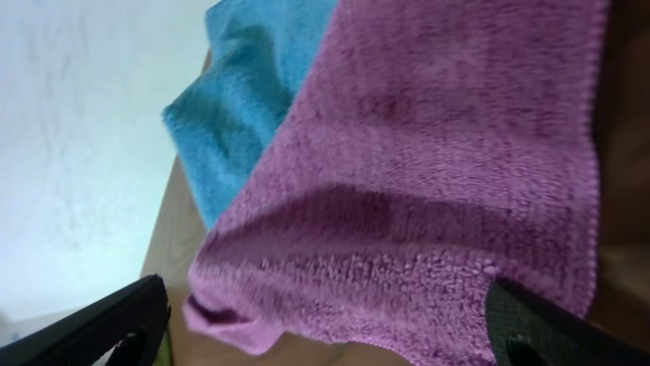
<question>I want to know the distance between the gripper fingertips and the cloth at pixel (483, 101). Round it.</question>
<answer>8cm.</answer>
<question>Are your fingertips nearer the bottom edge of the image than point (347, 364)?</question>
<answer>No.</answer>
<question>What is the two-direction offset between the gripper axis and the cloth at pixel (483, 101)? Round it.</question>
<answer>Right: 5cm / up: 5cm.</answer>
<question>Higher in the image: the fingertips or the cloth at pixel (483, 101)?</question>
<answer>The cloth at pixel (483, 101).</answer>
